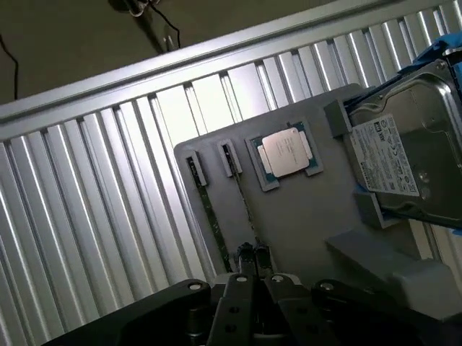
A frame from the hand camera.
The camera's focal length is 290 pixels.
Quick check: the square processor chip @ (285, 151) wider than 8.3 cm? nope
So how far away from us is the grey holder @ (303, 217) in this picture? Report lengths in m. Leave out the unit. 0.292
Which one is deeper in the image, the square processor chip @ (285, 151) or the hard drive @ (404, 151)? square processor chip
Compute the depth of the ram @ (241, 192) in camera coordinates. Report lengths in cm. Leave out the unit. 28.8
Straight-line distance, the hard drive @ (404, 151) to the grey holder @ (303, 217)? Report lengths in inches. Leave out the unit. 4.8
